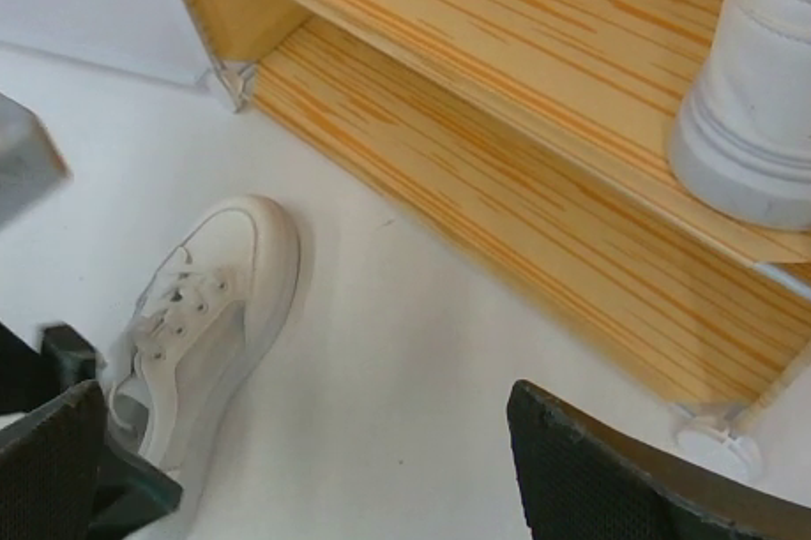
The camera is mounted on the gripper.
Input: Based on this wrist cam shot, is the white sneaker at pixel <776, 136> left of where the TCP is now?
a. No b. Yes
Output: a.
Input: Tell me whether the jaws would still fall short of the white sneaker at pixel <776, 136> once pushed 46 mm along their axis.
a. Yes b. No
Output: a.
